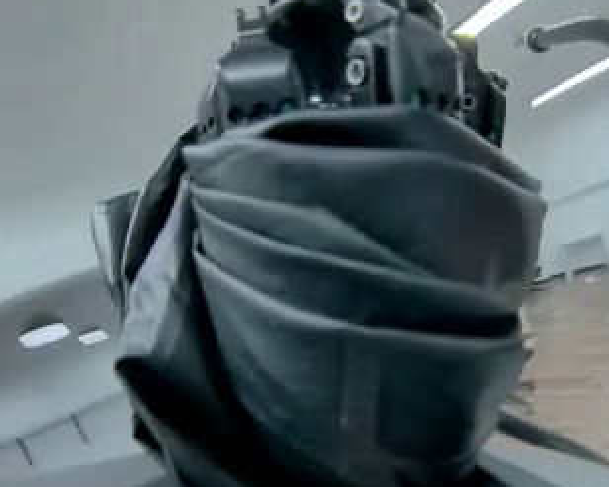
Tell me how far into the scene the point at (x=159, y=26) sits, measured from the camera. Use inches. Maybe 78 in.
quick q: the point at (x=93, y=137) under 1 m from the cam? Nope.
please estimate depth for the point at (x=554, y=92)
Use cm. Approximately 355 cm.
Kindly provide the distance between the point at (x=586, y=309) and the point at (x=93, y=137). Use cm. Estimated: 557 cm.
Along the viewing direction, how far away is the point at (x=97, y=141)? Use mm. 1862 mm.
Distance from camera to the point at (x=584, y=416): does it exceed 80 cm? Yep.
